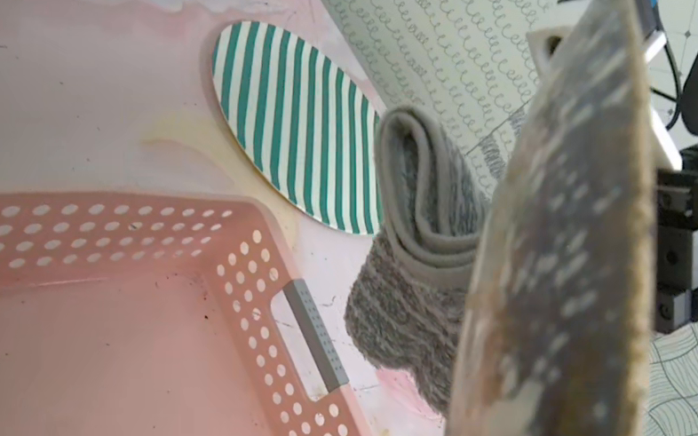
I'd like the distance from the camera to the surface at (x=516, y=36). Measure in cm. No need to be exact. Digits only.
Answer:
81
Find which of the surface at (x=296, y=162) and the fluffy grey cloth at (x=416, y=251) lies farther from the camera.
Answer:
surface at (x=296, y=162)
distance camera the surface at (x=206, y=55)
Measure in cm. No need to be exact. Digits only.
Answer:
66
